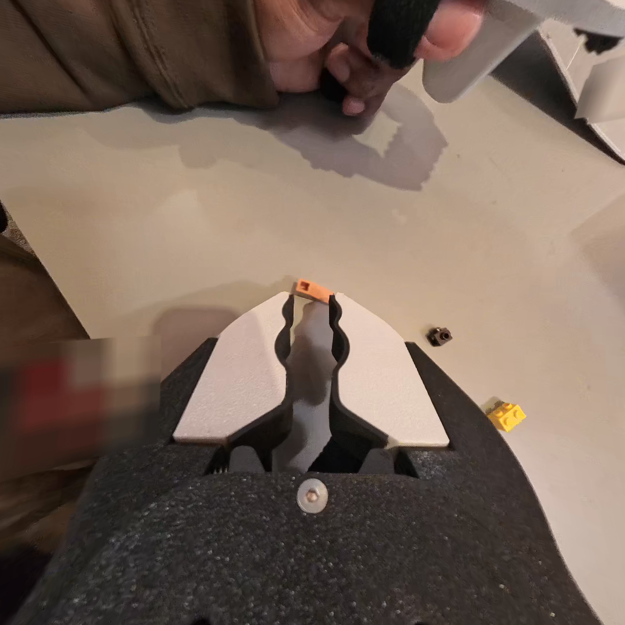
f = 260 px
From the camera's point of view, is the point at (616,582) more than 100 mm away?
yes
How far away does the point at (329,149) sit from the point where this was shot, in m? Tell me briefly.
The distance from the camera to the point at (329,149) is 0.185 m.
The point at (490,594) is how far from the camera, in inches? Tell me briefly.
The range from the camera to the point at (490,594) is 1.6 in.
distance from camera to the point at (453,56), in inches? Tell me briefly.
The distance between the lens and the point at (453,56) is 4.0 in.
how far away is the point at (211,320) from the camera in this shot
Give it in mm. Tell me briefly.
In camera coordinates, the point at (211,320) has a depth of 154 mm.
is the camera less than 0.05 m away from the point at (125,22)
no
